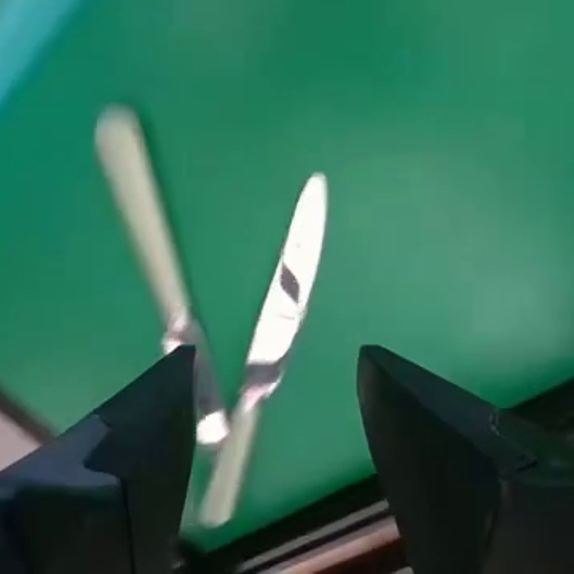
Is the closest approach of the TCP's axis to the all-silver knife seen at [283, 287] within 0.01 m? nope
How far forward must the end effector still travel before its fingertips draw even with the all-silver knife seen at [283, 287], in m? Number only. 0.133
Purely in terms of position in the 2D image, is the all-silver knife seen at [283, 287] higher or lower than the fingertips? higher
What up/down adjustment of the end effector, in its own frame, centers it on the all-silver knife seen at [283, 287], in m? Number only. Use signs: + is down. 0.031
